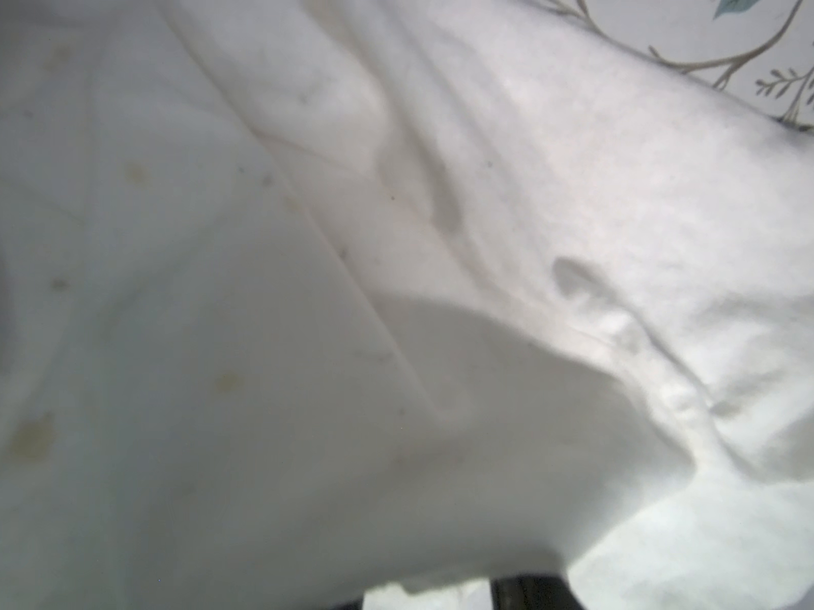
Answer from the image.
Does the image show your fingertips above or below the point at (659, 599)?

above

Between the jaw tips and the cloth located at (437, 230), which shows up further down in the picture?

the jaw tips

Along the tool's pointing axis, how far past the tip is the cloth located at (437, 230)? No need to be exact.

34 millimetres

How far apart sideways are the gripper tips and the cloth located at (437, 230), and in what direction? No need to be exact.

4 millimetres to the right

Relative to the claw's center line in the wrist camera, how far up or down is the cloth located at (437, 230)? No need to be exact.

62 millimetres up

